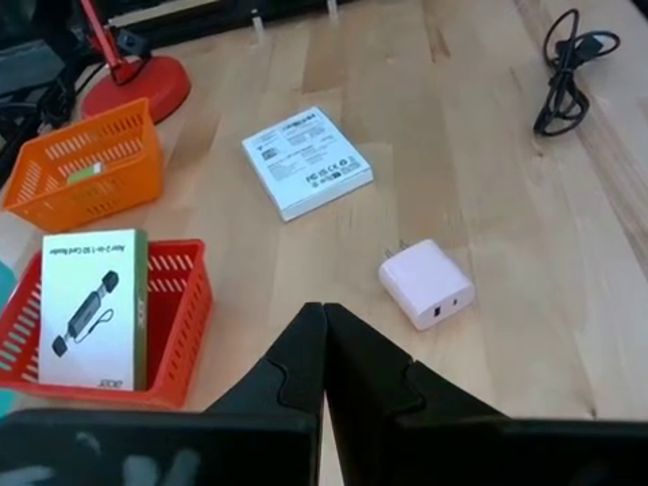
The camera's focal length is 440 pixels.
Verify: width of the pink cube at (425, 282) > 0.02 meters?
Yes.
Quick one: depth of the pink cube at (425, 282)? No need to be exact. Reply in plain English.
From the lens, the pink cube at (425, 282) is about 28 centimeters away.
